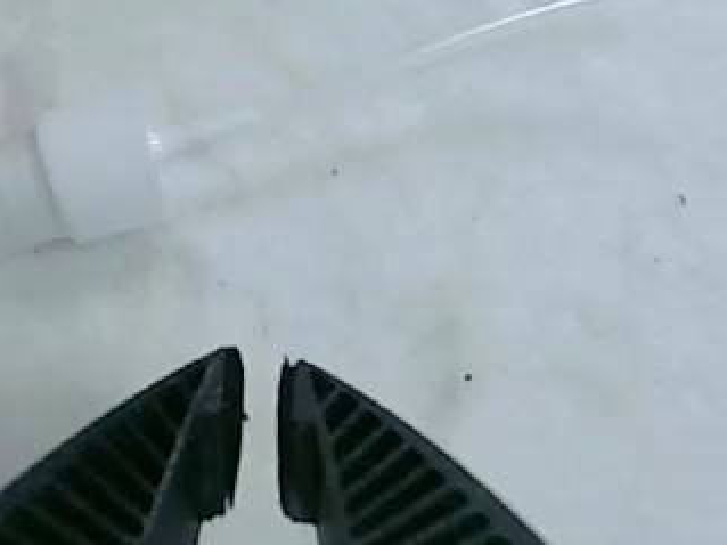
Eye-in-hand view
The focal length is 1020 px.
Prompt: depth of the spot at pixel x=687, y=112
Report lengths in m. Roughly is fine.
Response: I'd estimate 0.21 metres.

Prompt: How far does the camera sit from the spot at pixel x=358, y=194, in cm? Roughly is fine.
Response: Roughly 19 centimetres from the viewpoint.

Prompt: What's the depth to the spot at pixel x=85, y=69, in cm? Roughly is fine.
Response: I'd estimate 20 centimetres.

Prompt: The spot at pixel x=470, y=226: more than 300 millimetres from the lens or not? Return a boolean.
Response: False

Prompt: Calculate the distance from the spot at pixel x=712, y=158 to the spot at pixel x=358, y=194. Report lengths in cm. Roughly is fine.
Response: approx 7 centimetres

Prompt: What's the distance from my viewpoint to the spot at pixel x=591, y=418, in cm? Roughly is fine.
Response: Estimated at 18 centimetres.

